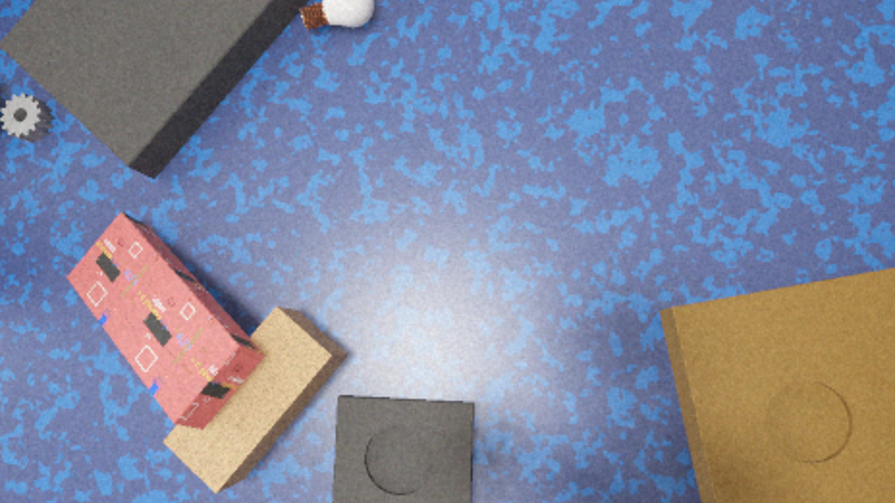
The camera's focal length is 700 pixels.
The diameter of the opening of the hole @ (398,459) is 3.2cm.
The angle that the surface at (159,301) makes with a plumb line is 70°.
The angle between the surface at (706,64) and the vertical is 90°.
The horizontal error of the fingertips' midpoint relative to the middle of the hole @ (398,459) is 4.7cm.
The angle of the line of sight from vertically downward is 9°.
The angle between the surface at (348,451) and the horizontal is 0°.
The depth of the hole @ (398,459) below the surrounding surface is 0.4cm.
